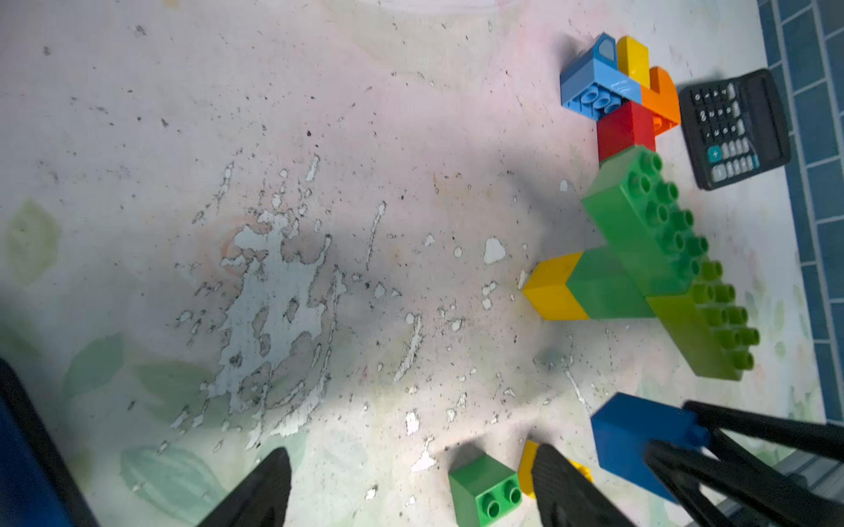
How far should I advance the hand so its fingertips are level with the blue brick located at [631, 421], in inches? Reply in plain English.

The remaining forward travel before the fingers are even with the blue brick located at [631, 421] is 1.9 inches.

Are my finger tips less than 10 inches off from the yellow brick located at [546, 291]? Reply YES or NO.

YES

To center the gripper on the small green brick located at [485, 484], go left or right? Reply in plain English.

Aligning the TCP with the small green brick located at [485, 484] requires a shift to the right.

The blue brick located at [631, 421] is to the right of the end effector, true? Reply YES or NO.

YES

